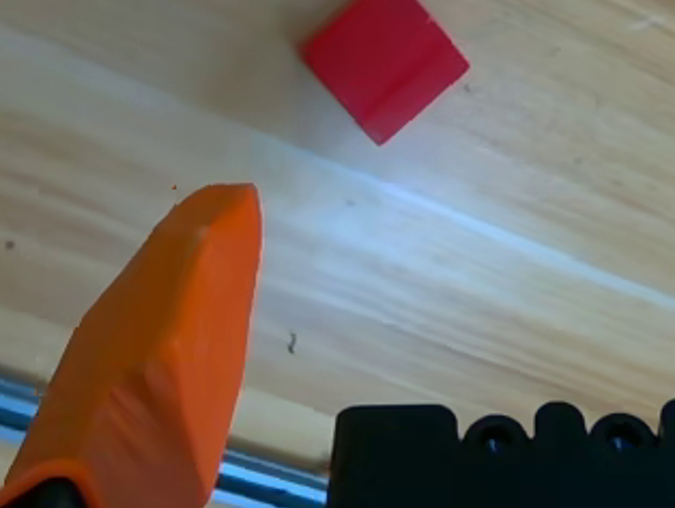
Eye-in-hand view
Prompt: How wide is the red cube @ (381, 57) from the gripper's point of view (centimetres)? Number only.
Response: 4.0

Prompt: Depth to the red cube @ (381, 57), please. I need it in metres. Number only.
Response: 0.275

